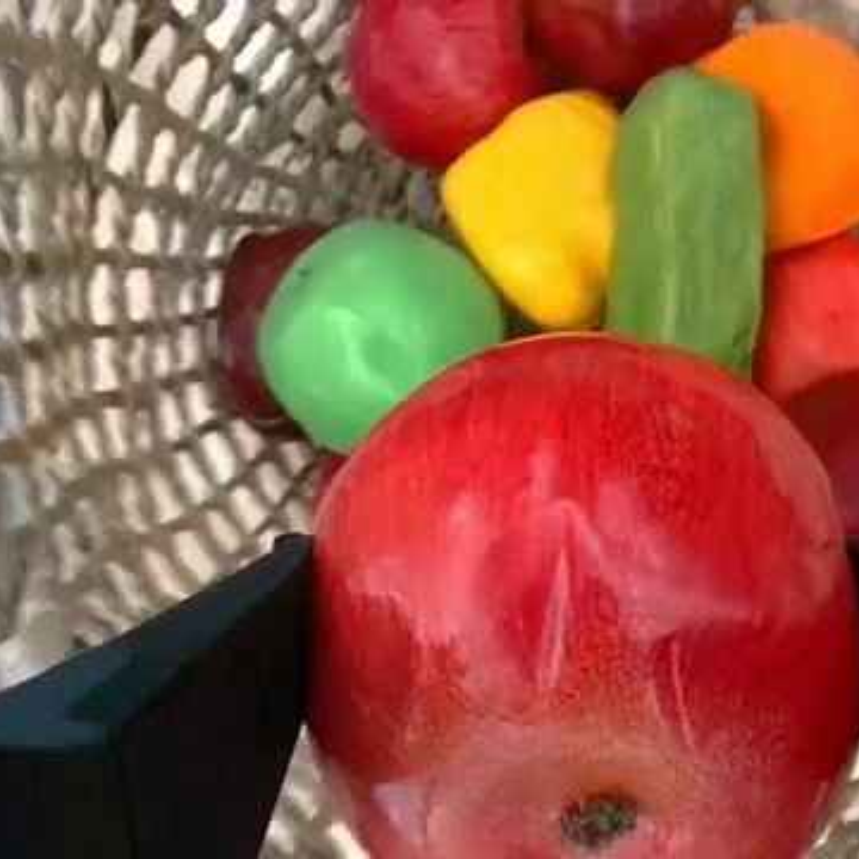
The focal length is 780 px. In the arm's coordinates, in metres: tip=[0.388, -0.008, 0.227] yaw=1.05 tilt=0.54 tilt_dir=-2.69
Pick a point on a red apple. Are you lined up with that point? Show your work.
Red apple: pixel (588, 695)
Going straight down, the gripper lands at: (591, 564)
Error right in the image ≈ 0.010 m
Error up in the image ≈ -0.007 m
Image right, in the arm's axes = (cos(yaw), sin(yaw)) = (cos(1.05), sin(1.05)) = (0.498, 0.867)
Image up, in the arm's axes = (-sin(yaw), cos(yaw)) = (-0.867, 0.498)
Move = error right × image right + error up × image up = 0.010 × (0.498, 0.867) + (-0.007) × (-0.867, 0.498) = (0.011, 0.005) m
New position = tip + move = (0.388, -0.008) + (0.011, 0.005) = (0.399, -0.003) m
Length of the move = √(0.011² + 0.005²) = 0.012 m
Lined up (within 0.02 m)? 0.012 < 0.02, so yes
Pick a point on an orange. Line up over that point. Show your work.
Orange: pixel (833, 139)
Going straight down, the gripper lands at: (591, 564)
Error right in the image ≈ 0.018 m
Error up in the image ≈ 0.097 m
Image right, in the arm's axes = (cos(yaw), sin(yaw)) = (cos(1.05), sin(1.05)) = (0.498, 0.867)
Image up, in the arm's axes = (-sin(yaw), cos(yaw)) = (-0.867, 0.498)
Move = error right × image right + error up × image up = 0.018 × (0.498, 0.867) + 0.097 × (-0.867, 0.498) = (-0.075, 0.064) m
New position = tip + move = (0.388, -0.008) + (-0.075, 0.064) = (0.313, 0.056) m
Length of the move = √((-0.075)² + 0.064²) = 0.099 m
Lined up to begin with (within 0.02 m)? 0.099 ≥ 0.02, so no
